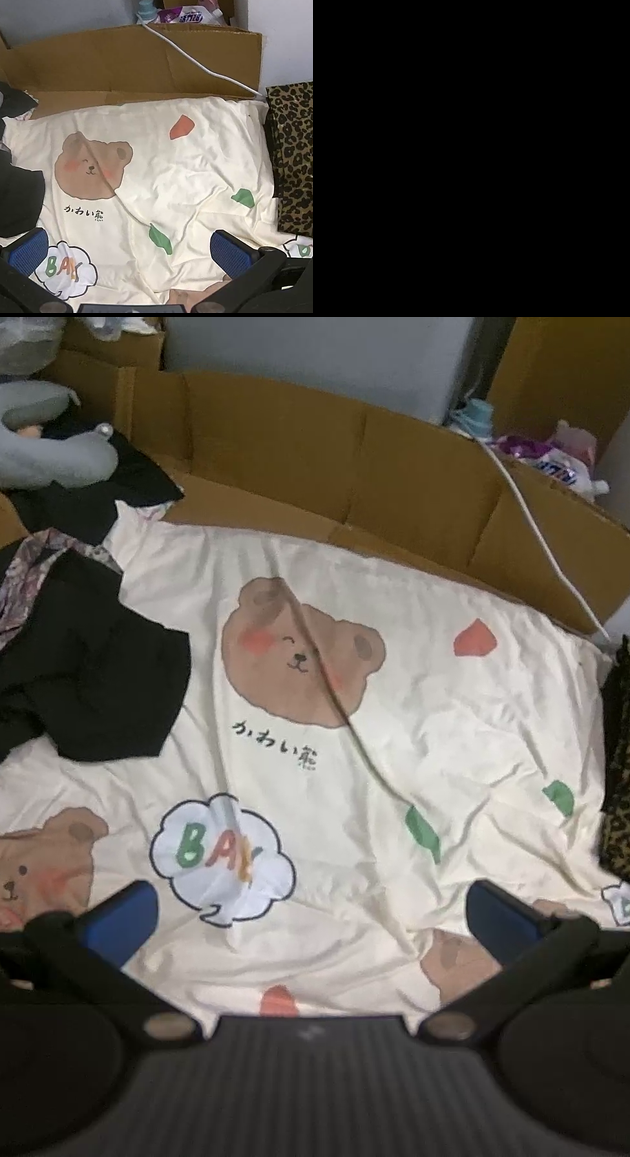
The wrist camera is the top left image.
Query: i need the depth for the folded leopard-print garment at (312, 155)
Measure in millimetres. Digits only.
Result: 480
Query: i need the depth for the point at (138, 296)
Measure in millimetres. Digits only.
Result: 445
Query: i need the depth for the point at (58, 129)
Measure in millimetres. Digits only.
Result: 729
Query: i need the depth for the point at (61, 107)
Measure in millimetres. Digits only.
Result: 805
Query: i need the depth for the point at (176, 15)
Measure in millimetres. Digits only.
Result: 610
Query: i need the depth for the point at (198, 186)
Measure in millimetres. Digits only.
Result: 564
